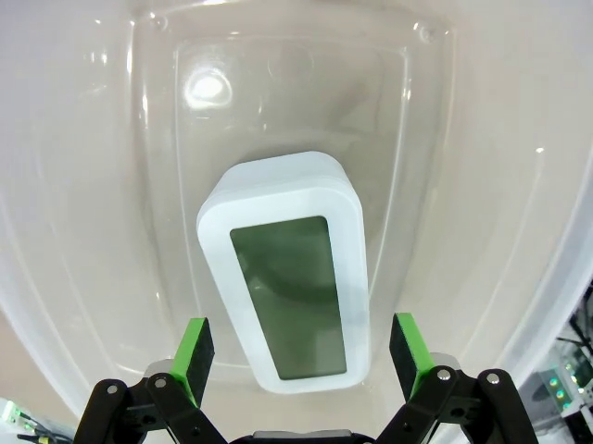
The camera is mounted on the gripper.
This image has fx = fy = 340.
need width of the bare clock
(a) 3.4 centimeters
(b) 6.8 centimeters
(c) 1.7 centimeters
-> b
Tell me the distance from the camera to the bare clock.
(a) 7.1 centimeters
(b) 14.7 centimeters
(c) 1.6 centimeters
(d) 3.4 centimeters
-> b
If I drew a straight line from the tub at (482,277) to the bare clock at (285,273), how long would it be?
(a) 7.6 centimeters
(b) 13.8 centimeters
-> b
